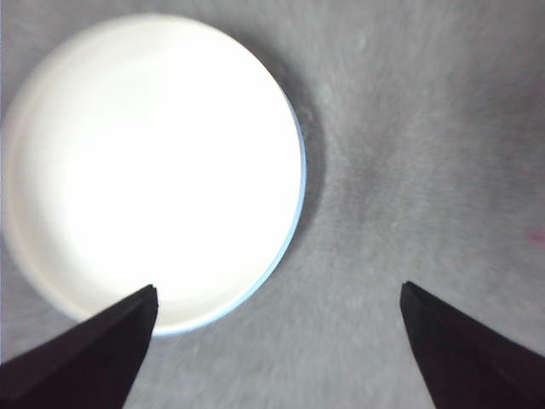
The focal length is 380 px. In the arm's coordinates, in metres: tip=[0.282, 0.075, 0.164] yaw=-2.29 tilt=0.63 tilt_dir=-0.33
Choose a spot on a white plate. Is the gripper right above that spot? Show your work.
White plate: pixel (149, 166)
Spot straight below the gripper: (331, 289)
Gap right in the picture ≈ -0.126 m
Gap up in the picture ≈ 0.083 m
Picture right, in the arm's axes = (cos(yaw), sin(yaw)) = (cos(-2.29), sin(-2.29)) = (-0.659, -0.752)
Picture up, in the arm's axes = (-sin(yaw), cos(yaw)) = (0.752, -0.659)
Move = gap right × picture right + gap up × picture up = -0.126 × (-0.659, -0.752) + 0.083 × (0.752, -0.659) = (0.145, 0.040) m
Goal = tip + move = (0.282, 0.075) + (0.145, 0.040) = (0.427, 0.115) m
Length of the move = √(0.145² + 0.040²) = 0.150 m
Lined up (within 0.02 m)? 0.150 ≥ 0.02, so no
